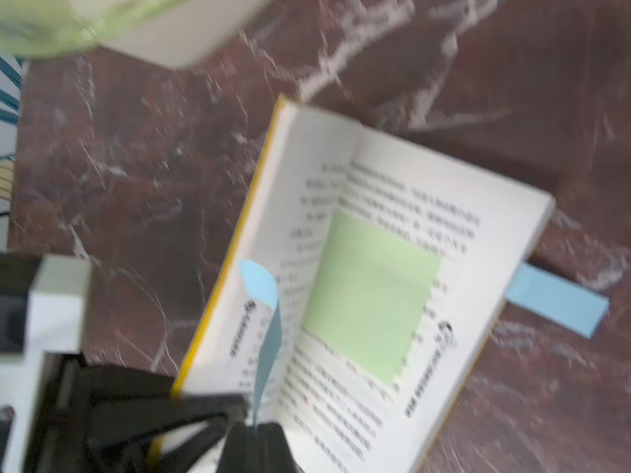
- front-most of pixel [503, 162], pixel [167, 35]: Pixel [503, 162].
- pixel [118, 54] camera distance: 0.437 metres.
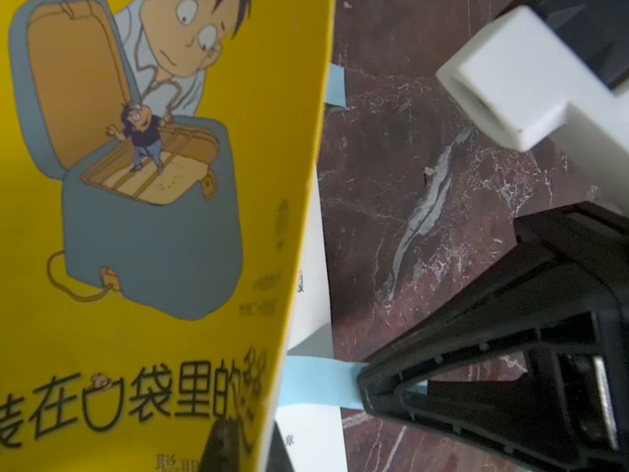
- front-most of pixel [602, 65], pixel [342, 47]: Pixel [602, 65].
- pixel [606, 456] camera distance: 0.136 metres.
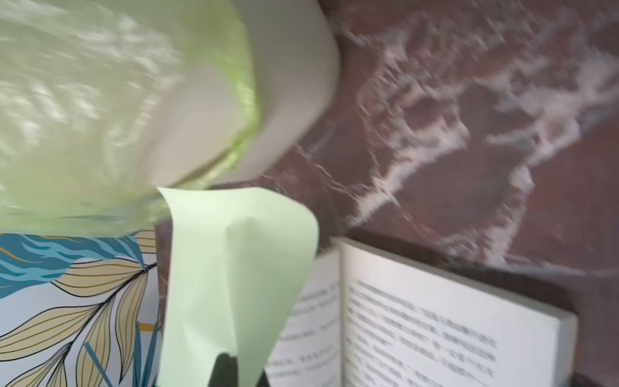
- front-most of pixel [452, 158], pixel [61, 27]: Pixel [61, 27].
- pixel [419, 98] camera distance: 0.242 metres.
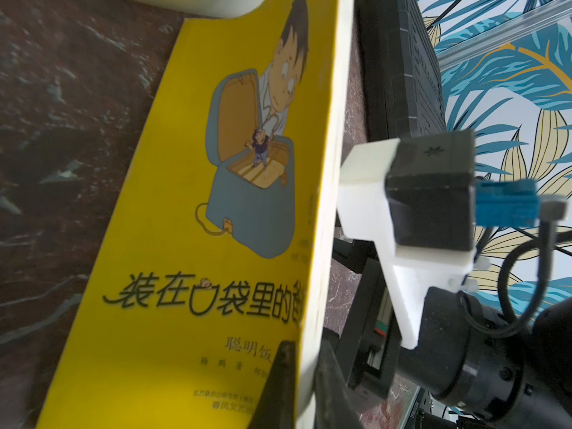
- front-most of pixel [547, 15], pixel [228, 78]: Pixel [228, 78].
- pixel [159, 202] camera distance: 0.132 metres.
